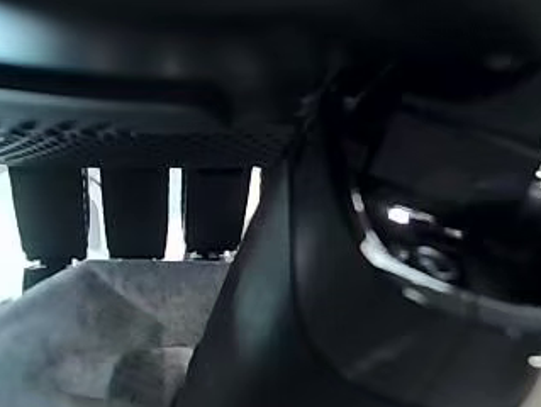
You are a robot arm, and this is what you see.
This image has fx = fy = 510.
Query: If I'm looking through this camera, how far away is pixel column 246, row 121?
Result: 0.072 m
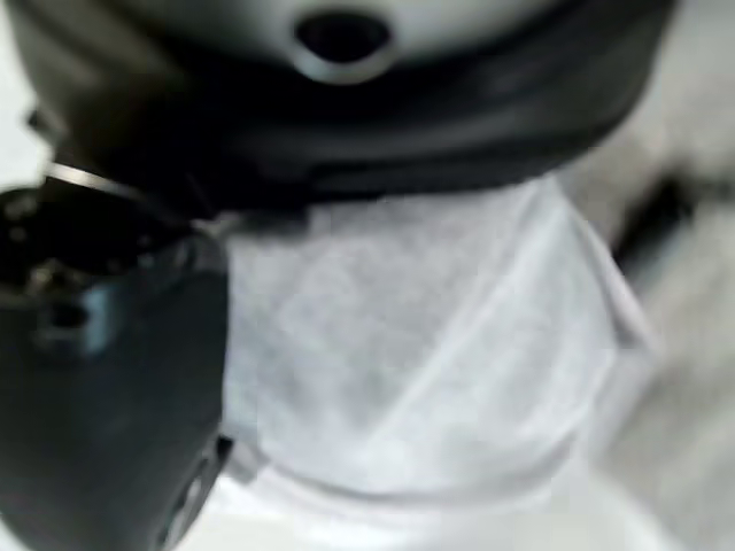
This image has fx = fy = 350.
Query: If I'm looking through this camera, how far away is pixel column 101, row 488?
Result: 0.039 m
